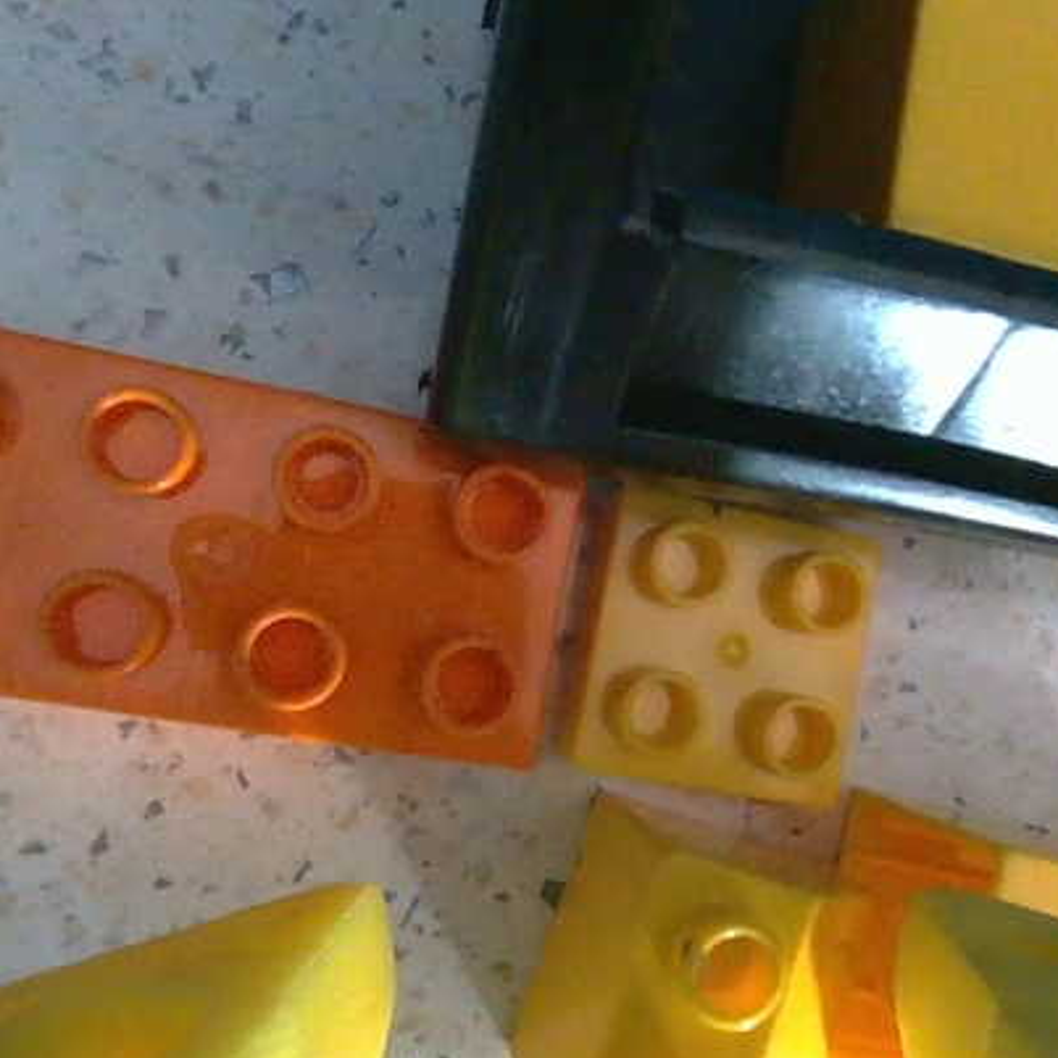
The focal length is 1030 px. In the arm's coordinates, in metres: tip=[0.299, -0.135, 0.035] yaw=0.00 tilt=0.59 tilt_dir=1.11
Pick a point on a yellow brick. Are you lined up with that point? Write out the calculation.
Yellow brick: pixel (669, 1054)
Spot straight below the gripper: (642, 940)
Gap right in the picture ≈ 0.002 m
Gap up in the picture ≈ -0.010 m
Picture right, in the arm's axes = (cos(yaw), sin(yaw)) = (cos(0.00), sin(0.00)) = (1.000, 0.000)
Picture up, in the arm's axes = (-sin(yaw), cos(yaw)) = (0.000, 1.000)
Move = gap right · picture right + gap up · picture up = 0.002 · (1.000, 0.000) + (-0.010) · (0.000, 1.000) = (0.002, -0.010) m
Target = tip + move = (0.299, -0.135) + (0.002, -0.010) = (0.301, -0.145) m
Length of the move = √(0.002² + (-0.010)²) = 0.010 m
Lined up (within 0.02 m)? 0.010 < 0.02, so yes
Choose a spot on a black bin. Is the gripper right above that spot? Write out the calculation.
Black bin: pixel (577, 277)
Spot straight below the gripper: (642, 940)
Gap right in the picture ≈ -0.011 m
Gap up in the picture ≈ 0.054 m
Picture right, in the arm's axes = (cos(yaw), sin(yaw)) = (cos(0.00), sin(0.00)) = (1.000, 0.000)
Picture up, in the arm's axes = (-sin(yaw), cos(yaw)) = (0.000, 1.000)
Move = gap right · picture right + gap up · picture up = -0.011 · (1.000, 0.000) + 0.054 · (0.000, 1.000) = (-0.011, 0.054) m
Target = tip + move = (0.299, -0.135) + (-0.011, 0.054) = (0.288, -0.081) m
Length of the move = √((-0.011)² + 0.054²) = 0.055 m
Lined up (within 0.02 m)? 0.055 ≥ 0.02, so no
